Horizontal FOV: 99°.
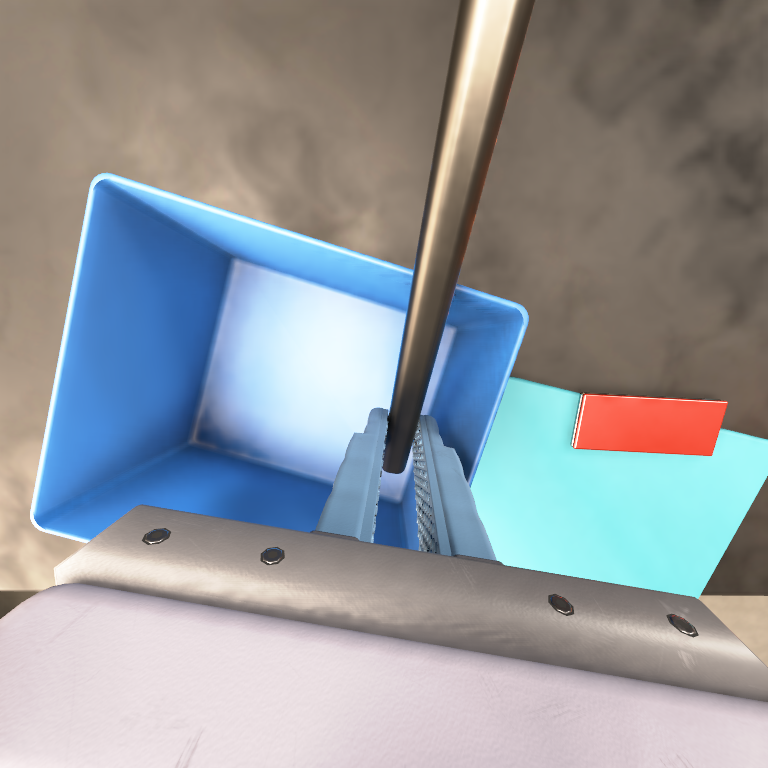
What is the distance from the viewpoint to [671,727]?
0.046 meters

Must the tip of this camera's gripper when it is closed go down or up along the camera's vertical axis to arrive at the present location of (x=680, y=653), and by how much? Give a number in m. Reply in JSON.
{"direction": "down", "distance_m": 0.020}

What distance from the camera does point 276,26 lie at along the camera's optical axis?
0.231 metres

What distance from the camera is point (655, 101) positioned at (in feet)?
0.777

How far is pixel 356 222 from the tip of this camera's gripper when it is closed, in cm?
16.9

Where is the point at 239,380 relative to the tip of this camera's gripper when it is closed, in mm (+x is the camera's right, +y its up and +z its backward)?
(-134, 32, -70)

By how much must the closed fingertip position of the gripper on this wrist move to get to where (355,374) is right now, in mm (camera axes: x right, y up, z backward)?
(-35, 37, -70)

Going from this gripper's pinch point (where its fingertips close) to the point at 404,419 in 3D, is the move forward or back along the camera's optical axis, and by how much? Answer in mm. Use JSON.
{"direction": "back", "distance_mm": 23}

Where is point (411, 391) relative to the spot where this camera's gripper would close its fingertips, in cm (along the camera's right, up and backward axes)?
(0.4, 2.5, 3.9)

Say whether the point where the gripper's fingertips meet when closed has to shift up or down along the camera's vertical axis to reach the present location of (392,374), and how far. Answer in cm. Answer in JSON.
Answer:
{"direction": "up", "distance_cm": 3.7}

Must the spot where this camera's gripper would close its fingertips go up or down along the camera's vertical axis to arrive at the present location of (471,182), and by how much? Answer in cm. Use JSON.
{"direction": "up", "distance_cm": 9.1}

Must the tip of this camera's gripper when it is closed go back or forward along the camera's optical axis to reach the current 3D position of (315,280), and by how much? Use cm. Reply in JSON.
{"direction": "forward", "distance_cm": 5.0}

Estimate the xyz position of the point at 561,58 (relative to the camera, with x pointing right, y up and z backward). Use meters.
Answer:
(0.127, 0.233, -0.232)

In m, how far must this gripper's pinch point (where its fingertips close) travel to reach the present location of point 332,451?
0.101

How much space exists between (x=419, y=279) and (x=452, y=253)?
0.016 metres

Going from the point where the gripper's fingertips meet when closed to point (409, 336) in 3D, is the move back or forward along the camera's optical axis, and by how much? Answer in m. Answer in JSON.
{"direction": "back", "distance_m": 0.062}

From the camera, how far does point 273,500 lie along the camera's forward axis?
0.776 ft

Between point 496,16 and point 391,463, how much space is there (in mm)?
200

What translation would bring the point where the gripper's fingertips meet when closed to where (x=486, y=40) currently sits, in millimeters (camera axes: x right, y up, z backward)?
(14, 113, 127)
